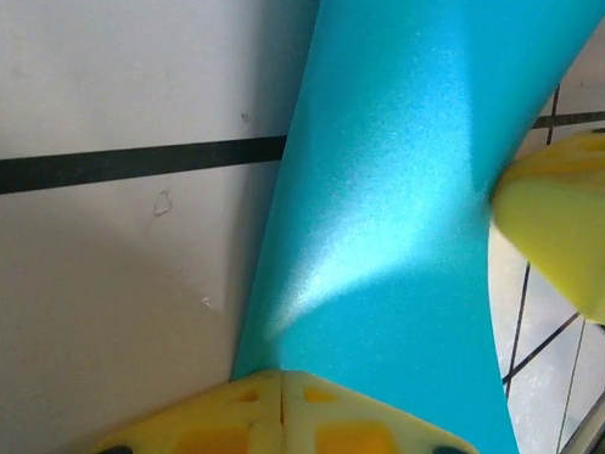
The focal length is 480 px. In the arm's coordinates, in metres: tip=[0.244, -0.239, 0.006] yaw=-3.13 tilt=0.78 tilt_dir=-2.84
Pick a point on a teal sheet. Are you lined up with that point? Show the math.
Teal sheet: at (452, 28)
Going straight down, the gripper lands at: (271, 394)
Gap right in the image ≈ 0.037 m
Gap up in the image ≈ 0.069 m
Image right, in the arm's axes = (cos(yaw), sin(yaw)) = (cos(-3.13), sin(-3.13)) = (-1.000, -0.012)
Image up, in the arm's axes = (-sin(yaw), cos(yaw)) = (0.012, -1.000)
Move = gap right × image right + gap up × image up = 0.037 × (-1.000, -0.012) + 0.069 × (0.012, -1.000) = (-0.036, -0.069) m
New position = tip + move = (0.244, -0.239) + (-0.036, -0.069) = (0.208, -0.308) m
Length of the move = √((-0.036)² + (-0.069)²) = 0.078 m
Lined up (within 0.02 m)? 0.078 ≥ 0.02, so no
